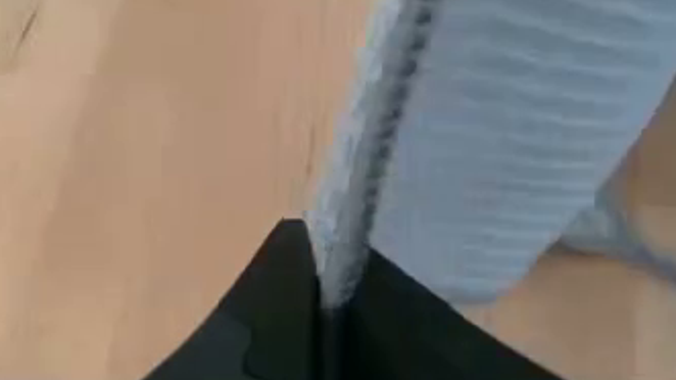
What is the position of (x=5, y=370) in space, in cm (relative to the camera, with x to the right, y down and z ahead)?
(-14.0, 7.7, 26.7)

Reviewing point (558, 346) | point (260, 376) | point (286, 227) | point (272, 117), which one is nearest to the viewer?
point (260, 376)

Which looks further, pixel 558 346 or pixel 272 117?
pixel 272 117

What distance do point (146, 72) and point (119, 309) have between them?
116mm

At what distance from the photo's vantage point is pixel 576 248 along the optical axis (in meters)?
0.268

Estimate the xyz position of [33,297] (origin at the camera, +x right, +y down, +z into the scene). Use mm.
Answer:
(-133, 47, 279)

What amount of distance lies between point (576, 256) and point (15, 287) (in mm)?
231

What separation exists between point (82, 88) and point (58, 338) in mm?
122

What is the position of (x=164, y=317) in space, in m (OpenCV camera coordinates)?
(-0.071, 0.052, 0.271)

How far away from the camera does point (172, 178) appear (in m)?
0.294

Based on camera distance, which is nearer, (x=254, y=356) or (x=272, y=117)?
(x=254, y=356)

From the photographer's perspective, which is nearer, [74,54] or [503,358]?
[503,358]

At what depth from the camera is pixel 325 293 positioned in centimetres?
8.4

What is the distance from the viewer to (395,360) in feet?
0.217

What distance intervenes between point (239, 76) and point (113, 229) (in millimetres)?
92

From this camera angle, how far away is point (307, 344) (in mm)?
69

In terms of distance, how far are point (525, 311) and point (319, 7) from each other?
0.539ft

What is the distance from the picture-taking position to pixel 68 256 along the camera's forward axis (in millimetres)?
284

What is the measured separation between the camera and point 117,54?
32.3 cm

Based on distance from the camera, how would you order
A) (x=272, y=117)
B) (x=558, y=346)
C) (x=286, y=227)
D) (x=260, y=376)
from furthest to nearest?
(x=272, y=117) → (x=558, y=346) → (x=286, y=227) → (x=260, y=376)

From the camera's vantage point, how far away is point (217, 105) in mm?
306

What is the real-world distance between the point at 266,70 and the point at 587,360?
176 millimetres

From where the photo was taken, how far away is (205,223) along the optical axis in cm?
28.4
